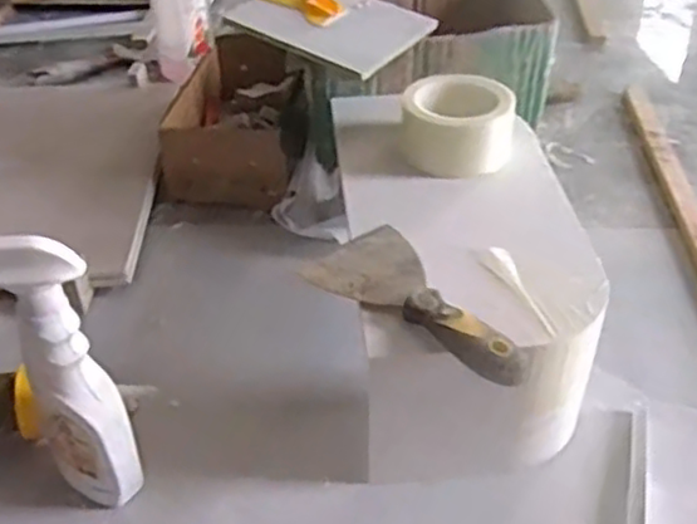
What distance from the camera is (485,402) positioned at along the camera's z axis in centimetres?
62.4

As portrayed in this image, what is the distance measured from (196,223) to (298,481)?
402mm

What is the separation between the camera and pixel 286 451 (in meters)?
0.712

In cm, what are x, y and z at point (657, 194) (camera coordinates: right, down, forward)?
(36.7, -8.1, 98.4)

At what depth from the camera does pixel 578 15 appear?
1.383m

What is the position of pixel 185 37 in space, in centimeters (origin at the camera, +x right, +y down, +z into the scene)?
(-23.5, -32.4, 118.2)

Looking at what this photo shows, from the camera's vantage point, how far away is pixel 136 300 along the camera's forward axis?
34.60 inches

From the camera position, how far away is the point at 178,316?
0.855m

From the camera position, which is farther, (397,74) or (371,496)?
(397,74)

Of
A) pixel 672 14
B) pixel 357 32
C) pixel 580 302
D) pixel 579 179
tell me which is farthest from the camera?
pixel 672 14

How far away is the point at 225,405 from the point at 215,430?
0.087 ft

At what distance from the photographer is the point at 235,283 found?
2.959ft

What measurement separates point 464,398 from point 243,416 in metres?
0.219

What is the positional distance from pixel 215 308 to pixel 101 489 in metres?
0.261

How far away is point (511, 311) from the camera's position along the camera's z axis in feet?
2.064

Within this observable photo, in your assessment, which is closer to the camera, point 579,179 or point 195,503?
point 195,503

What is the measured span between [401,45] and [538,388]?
1.326 feet

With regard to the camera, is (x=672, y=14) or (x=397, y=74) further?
(x=672, y=14)

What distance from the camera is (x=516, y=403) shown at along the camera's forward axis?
0.628 m

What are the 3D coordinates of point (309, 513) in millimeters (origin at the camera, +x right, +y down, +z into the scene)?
(-32, 205, 666)

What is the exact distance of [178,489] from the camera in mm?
689

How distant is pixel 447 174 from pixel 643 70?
606 mm

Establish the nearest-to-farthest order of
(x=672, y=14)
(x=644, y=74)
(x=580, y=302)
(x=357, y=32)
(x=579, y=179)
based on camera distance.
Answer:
(x=580, y=302)
(x=357, y=32)
(x=579, y=179)
(x=644, y=74)
(x=672, y=14)
